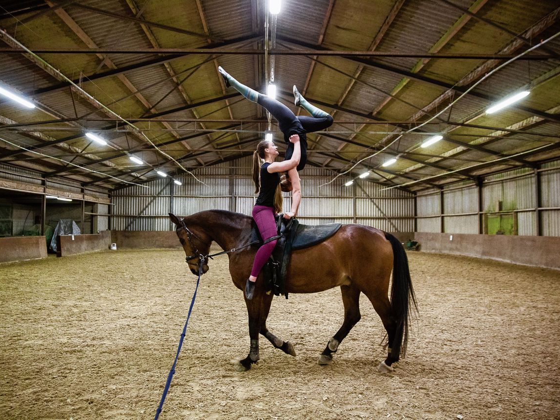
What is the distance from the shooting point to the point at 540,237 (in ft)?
38.7

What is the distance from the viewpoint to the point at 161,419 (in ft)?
7.29

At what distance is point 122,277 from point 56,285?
1765 millimetres

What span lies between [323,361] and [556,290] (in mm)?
7694

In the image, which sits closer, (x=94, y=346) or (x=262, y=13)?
(x=94, y=346)

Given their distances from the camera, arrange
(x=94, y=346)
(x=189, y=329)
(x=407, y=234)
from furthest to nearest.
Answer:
1. (x=407, y=234)
2. (x=189, y=329)
3. (x=94, y=346)

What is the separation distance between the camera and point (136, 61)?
8539 mm

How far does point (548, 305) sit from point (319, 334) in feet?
17.1

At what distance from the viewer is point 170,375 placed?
219 centimetres

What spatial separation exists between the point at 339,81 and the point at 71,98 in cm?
935

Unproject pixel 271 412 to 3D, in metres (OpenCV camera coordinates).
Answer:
(-0.07, 1.65, 2.36)

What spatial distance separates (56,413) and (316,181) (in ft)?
68.8

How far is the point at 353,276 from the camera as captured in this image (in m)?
3.22

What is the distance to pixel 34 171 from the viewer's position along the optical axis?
15072 mm

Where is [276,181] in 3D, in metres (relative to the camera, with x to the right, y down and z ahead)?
(-0.04, -0.30, 3.04)

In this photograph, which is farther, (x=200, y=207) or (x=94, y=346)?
(x=200, y=207)

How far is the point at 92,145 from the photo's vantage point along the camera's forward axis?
14.0 metres

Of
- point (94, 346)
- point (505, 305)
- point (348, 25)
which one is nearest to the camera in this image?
point (94, 346)

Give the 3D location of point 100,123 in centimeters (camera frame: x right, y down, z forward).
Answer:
(-772, -371, 1223)

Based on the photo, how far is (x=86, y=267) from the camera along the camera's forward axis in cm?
1078

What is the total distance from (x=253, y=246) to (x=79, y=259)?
44.1ft

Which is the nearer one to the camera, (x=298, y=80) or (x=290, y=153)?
(x=290, y=153)

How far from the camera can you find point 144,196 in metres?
21.6
